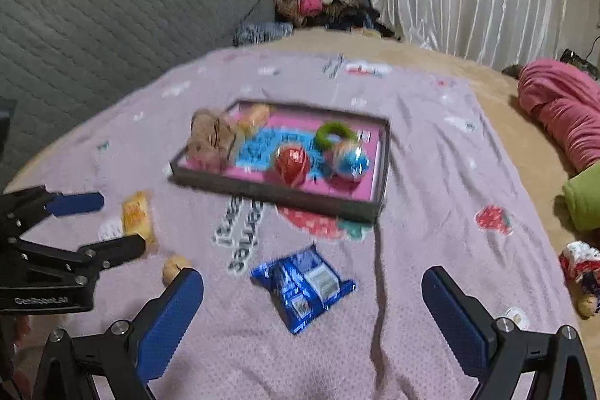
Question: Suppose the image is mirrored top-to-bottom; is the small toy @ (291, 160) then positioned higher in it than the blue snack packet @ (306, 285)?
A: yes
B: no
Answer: B

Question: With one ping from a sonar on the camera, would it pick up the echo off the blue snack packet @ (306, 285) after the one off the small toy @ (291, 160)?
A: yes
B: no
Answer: B

